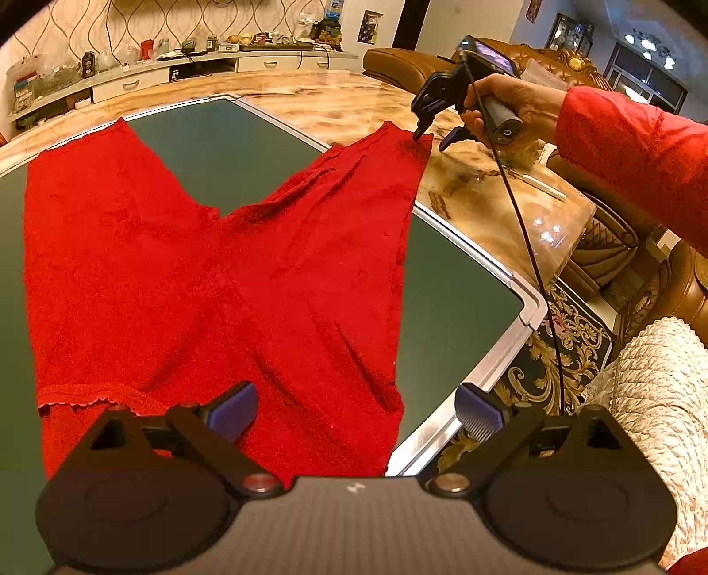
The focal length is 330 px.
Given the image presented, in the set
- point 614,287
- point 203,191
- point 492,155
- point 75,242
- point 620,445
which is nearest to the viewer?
point 620,445

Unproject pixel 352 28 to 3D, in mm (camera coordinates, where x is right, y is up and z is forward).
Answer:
(-32, 2449, 2149)

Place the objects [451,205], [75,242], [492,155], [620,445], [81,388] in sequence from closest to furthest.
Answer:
[620,445] < [81,388] < [75,242] < [451,205] < [492,155]

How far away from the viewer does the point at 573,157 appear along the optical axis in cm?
24.3

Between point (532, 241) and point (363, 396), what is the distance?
0.328 metres

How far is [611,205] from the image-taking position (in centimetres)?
96.1

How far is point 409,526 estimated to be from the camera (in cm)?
4.7

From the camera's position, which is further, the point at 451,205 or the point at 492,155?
the point at 492,155

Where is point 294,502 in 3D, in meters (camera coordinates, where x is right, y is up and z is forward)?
(-0.011, -0.036, 0.053)

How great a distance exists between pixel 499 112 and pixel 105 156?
1.463 feet

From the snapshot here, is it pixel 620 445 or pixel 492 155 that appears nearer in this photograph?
pixel 620 445

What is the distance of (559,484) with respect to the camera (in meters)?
0.051

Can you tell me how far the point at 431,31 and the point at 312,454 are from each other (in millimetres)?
4322

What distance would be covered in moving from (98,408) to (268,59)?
2331 mm

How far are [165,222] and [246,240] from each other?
0.076 m

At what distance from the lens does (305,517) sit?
49 millimetres

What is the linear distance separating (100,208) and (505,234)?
436 millimetres

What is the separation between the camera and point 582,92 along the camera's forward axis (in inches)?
8.15

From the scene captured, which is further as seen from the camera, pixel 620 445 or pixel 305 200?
pixel 305 200

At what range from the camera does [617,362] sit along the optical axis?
0.744 meters

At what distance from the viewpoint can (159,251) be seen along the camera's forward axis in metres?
0.209

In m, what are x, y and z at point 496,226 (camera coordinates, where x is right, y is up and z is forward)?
(0.171, 0.099, 0.373)

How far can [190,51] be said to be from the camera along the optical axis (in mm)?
1431
